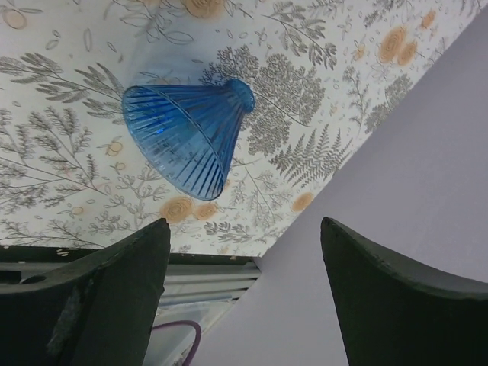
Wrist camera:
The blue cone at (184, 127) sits 13 cm from the gripper's fingertips.
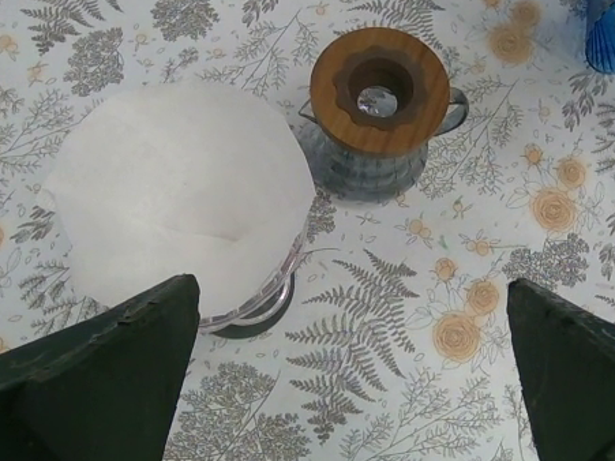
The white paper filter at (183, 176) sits 13 cm from the gripper's fingertips.
